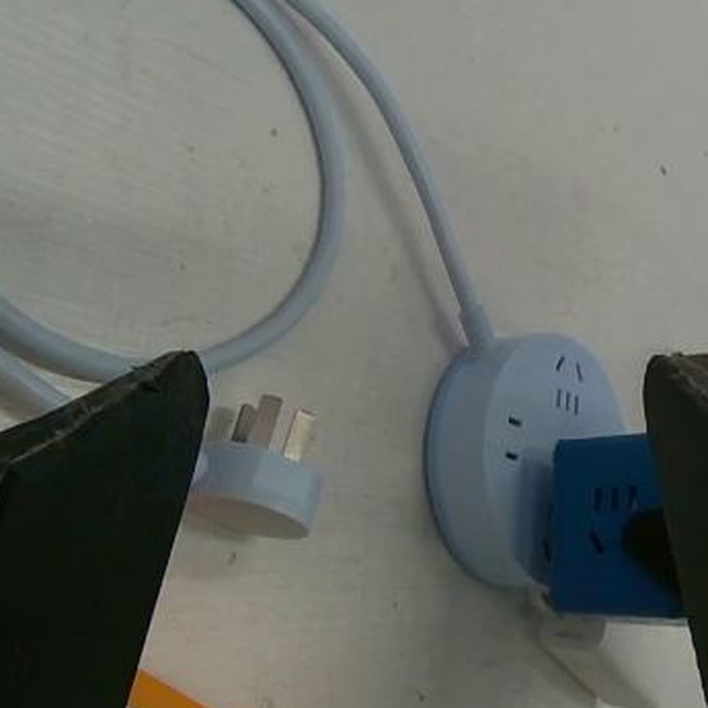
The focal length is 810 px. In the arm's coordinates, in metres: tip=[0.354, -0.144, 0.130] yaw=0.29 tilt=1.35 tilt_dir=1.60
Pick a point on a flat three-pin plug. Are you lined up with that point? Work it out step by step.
Flat three-pin plug: pixel (257, 479)
Spot straight below the gripper: (118, 433)
Error right in the image ≈ 0.025 m
Error up in the image ≈ -0.012 m
Image right, in the arm's axes = (cos(yaw), sin(yaw)) = (cos(0.29), sin(0.29)) = (0.958, 0.286)
Image up, in the arm's axes = (-sin(yaw), cos(yaw)) = (-0.286, 0.958)
Move = error right · image right + error up · image up = 0.025 · (0.958, 0.286) + (-0.012) · (-0.286, 0.958) = (0.027, -0.004) m
New position = tip + move = (0.354, -0.144) + (0.027, -0.004) = (0.381, -0.148) m
Distance to move = √(0.027² + (-0.004)²) = 0.027 m
Lined up (within 0.02 m)? 0.027 ≥ 0.02, so no
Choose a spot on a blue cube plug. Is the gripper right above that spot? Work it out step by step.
Blue cube plug: pixel (608, 526)
Spot straight below the gripper: (118, 433)
Error right in the image ≈ 0.139 m
Error up in the image ≈ -0.021 m
Image right, in the arm's axes = (cos(yaw), sin(yaw)) = (cos(0.29), sin(0.29)) = (0.958, 0.286)
Image up, in the arm's axes = (-sin(yaw), cos(yaw)) = (-0.286, 0.958)
Move = error right · image right + error up · image up = 0.139 · (0.958, 0.286) + (-0.021) · (-0.286, 0.958) = (0.139, 0.020) m
New position = tip + move = (0.354, -0.144) + (0.139, 0.020) = (0.493, -0.124) m
Distance to move = √(0.139² + 0.020²) = 0.140 m
Lined up (within 0.02 m)? 0.140 ≥ 0.02, so no
